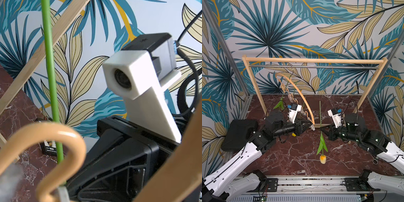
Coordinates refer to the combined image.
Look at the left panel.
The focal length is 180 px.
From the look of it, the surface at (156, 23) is 25.3 inches from the camera.
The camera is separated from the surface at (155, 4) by 24.8 inches.
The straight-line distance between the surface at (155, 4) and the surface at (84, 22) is 8.7 inches.
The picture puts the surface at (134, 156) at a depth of 6.4 inches.
